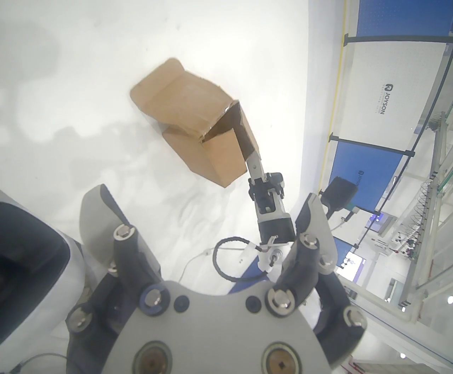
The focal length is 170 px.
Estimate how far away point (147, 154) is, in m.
0.224
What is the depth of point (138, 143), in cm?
21.0
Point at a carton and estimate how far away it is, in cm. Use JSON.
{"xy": [208, 130], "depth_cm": 17.2}
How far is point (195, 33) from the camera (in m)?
0.207
